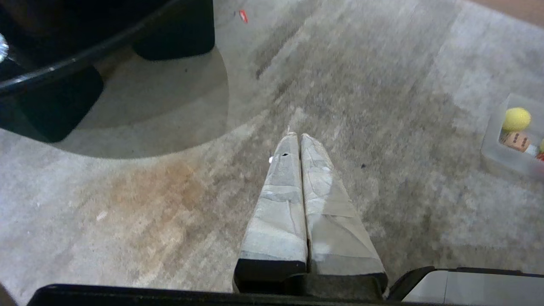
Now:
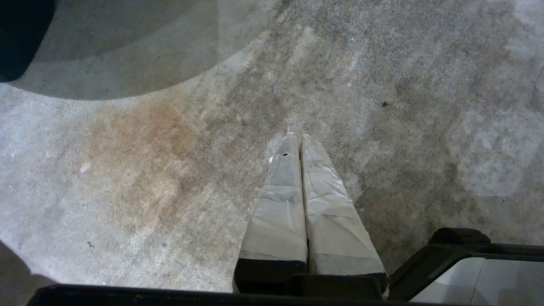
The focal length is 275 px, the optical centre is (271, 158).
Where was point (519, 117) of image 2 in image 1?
[474, 177]
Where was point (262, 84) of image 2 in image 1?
[262, 149]
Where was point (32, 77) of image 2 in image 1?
[71, 140]
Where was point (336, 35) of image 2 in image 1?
[321, 114]
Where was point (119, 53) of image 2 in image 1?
[147, 123]
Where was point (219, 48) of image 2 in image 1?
[228, 121]
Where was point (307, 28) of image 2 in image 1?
[298, 108]
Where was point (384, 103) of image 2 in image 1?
[362, 165]
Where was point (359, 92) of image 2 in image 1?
[342, 156]
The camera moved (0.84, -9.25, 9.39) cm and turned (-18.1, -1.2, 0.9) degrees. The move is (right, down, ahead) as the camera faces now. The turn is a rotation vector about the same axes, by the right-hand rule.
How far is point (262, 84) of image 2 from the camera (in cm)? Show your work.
In image 1: (262, 149)
Lens distortion: small
Without the rotation = (262, 149) rotated by (18.1, 1.2, -0.9) degrees = (267, 58)
Disparity in y = 58 - 84 = -26 px
Pixels from centre = 58 - 158 = -100 px
Depth = (focal length * move down - pixels from centre * move ahead) / disparity = (275 * (-9.25) - (-100) * 9.39) / (-26) = (-2543.75 - (-939)) / (-26) = -1604.75 / (-26) = 61.7 cm
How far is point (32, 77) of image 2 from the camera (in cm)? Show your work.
In image 1: (71, 140)
Lens distortion: small
Without the rotation = (71, 140) rotated by (18.1, 1.2, -0.9) degrees = (65, 52)
Disparity in x = 65 - 32 = 33 px
Pixels from centre = 65 - 271 = -206 px
Depth = (focal length * move right - pixels from centre * move ahead) / disparity = (275 * 0.84 - (-206) * 9.39) / 33 = (231 - (-1934.34)) / 33 = 2165.34 / 33 = 65.6 cm
